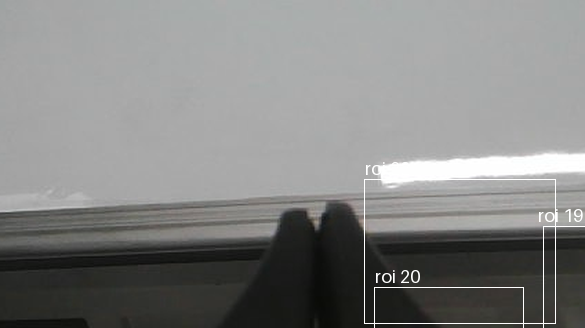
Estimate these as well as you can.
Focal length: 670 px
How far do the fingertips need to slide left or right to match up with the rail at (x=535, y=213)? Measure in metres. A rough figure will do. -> 0.09 m to the right
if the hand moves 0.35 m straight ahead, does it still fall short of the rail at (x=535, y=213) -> no
